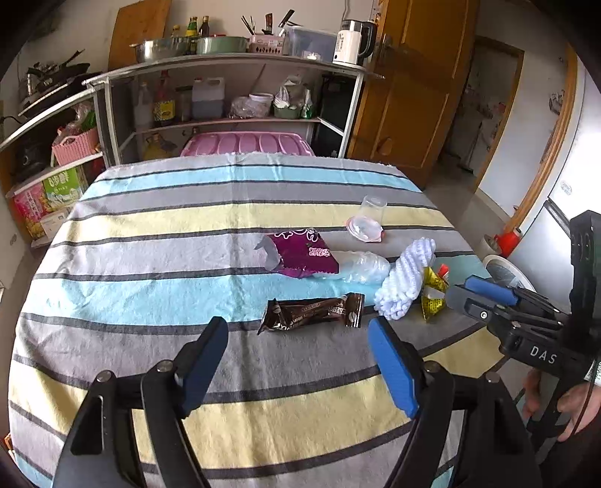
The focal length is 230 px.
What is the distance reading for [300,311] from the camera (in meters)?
0.160

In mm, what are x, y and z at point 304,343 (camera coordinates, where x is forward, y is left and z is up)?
(158, -6, -61)

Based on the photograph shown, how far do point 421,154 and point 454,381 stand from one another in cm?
164.6

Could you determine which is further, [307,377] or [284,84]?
[284,84]

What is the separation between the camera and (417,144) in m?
1.224

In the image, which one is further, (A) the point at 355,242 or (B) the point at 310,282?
(A) the point at 355,242

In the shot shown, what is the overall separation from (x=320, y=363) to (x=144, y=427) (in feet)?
0.429

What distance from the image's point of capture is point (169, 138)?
0.926m

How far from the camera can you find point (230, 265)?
0.644 feet

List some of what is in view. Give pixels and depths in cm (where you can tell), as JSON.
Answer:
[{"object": "white foam net", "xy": [406, 277]}, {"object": "crumpled yellow wrapper", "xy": [433, 296], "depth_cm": 17.5}, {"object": "clear liner", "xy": [503, 270]}, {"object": "brown wrapper", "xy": [311, 313], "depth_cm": 16.0}, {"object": "purple wrapper", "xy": [300, 253], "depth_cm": 16.9}, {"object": "striped tablecloth", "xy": [150, 262], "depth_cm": 18.3}]

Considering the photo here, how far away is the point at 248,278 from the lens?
18.9 centimetres

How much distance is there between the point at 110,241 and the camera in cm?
18.9

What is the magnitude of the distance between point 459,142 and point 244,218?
11.760 feet

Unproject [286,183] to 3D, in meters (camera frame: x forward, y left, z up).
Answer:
(0.307, 0.014, 0.104)

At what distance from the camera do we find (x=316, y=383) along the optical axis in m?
0.138

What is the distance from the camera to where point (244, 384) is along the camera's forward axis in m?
0.131

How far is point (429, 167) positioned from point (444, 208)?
34.0 cm

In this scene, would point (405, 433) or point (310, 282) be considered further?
point (310, 282)
